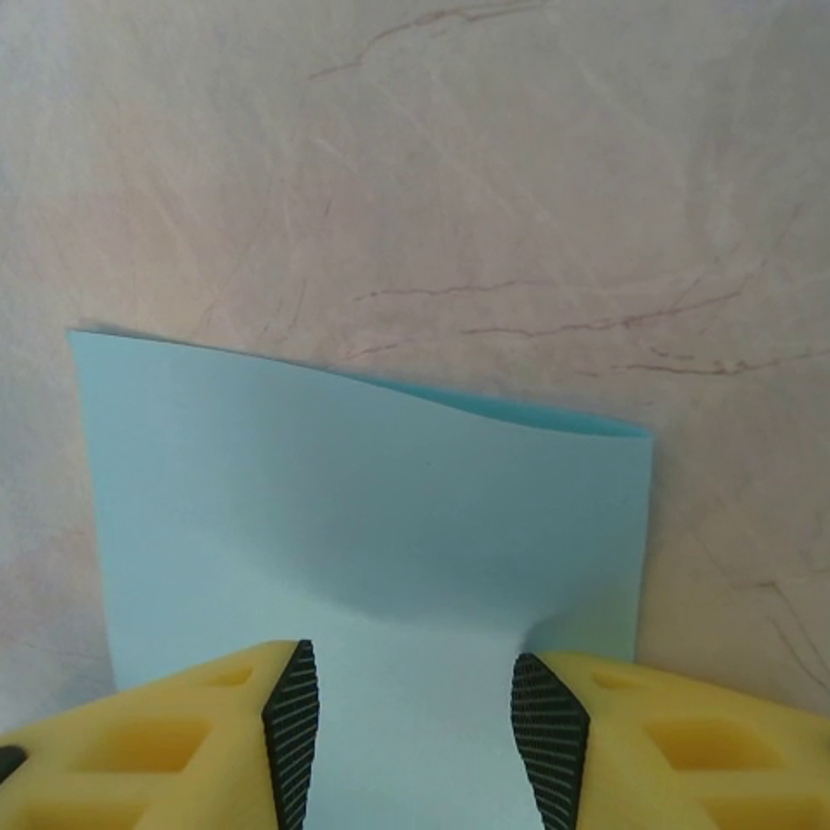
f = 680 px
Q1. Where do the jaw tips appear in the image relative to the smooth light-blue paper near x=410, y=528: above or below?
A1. Below

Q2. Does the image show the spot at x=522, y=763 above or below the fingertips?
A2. Below

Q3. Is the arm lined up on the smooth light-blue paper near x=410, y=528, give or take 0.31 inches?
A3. No

